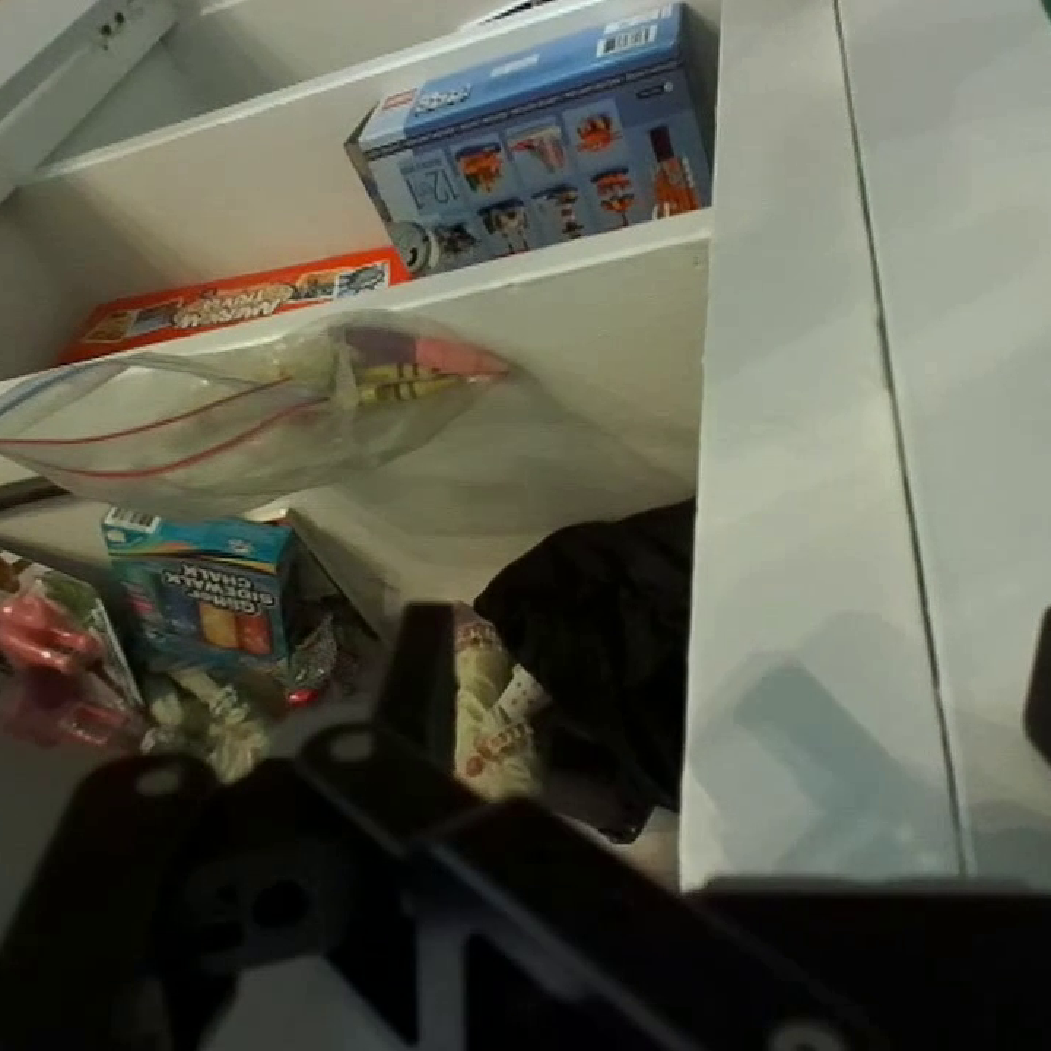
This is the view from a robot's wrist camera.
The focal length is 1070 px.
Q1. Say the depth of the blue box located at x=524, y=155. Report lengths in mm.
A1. 612 mm

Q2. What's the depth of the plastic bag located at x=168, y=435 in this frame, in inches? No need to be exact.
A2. 14 in

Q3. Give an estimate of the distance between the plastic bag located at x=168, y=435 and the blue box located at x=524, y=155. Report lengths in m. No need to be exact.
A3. 0.33 m

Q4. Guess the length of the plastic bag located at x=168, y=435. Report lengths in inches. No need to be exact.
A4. 7 in

